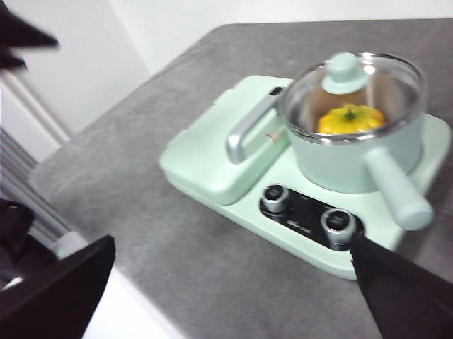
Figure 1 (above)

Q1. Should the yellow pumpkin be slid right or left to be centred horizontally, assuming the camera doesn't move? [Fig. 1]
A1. left

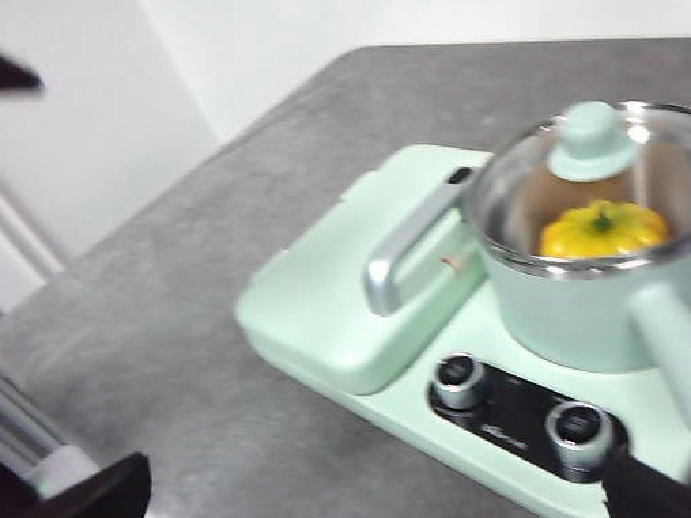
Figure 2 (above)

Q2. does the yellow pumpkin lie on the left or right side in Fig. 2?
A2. right

